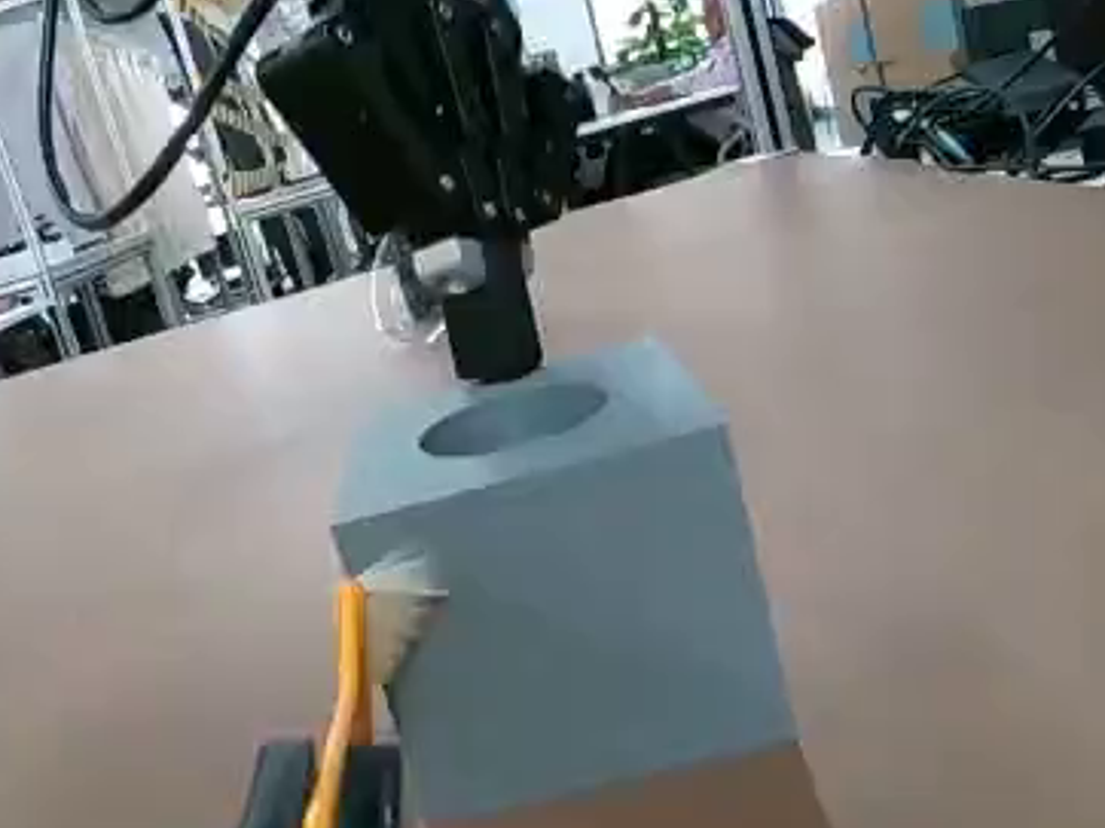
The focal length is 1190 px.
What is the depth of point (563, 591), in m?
0.259
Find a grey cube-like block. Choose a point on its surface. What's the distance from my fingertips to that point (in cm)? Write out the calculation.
Where the fingertips would meet: pixel (339, 798), depth ≈ 15.6 cm
Grey cube-like block: pixel (599, 652), depth ≈ 26.3 cm
Forward = object depth − fingertip depth = 26.3 − 15.6 = 10.7 cm
Right of the fingertips ≈ 5.2 cm
Down from the fingertips ≈ 0.5 cm
Straight-line distance = √(forward² + right² + down²) = √(10.7² + 5.2² + 0.5²) = 11.9 cm
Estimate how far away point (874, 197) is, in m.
0.936
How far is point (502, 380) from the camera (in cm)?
33.0
